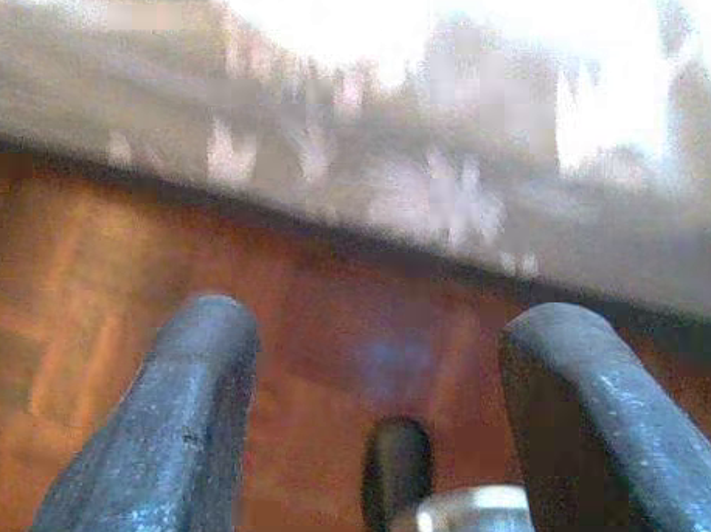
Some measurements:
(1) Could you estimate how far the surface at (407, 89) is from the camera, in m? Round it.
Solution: It's roughly 0.27 m from the lens.
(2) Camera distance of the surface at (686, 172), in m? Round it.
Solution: Roughly 0.27 m from the viewpoint.
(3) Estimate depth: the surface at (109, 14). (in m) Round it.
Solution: It's about 0.27 m away.
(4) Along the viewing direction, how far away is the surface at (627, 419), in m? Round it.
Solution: It's roughly 0.07 m from the lens.
